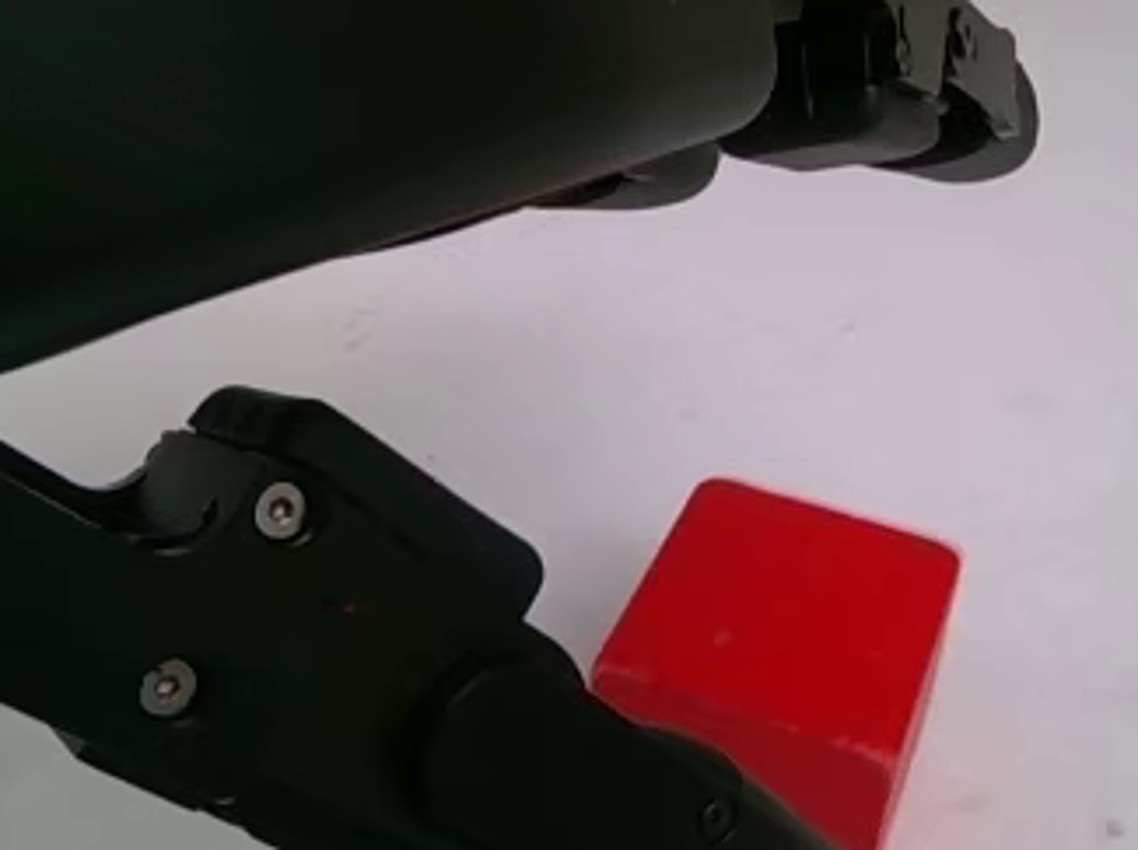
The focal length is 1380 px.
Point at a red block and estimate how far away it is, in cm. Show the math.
Pixel: (779, 634)
Endpoints: (626, 608), (921, 711)
Apparent span = √((921 - 626)² + (711 - 608)²) = 312 px
Actual span ≈ 4.7 cm
Distance = focal length × actual span / apparent span = 1380 × 4.7 / 312 = 20.8 cm
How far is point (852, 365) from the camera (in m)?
0.320
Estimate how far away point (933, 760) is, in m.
0.248
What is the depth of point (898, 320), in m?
0.332
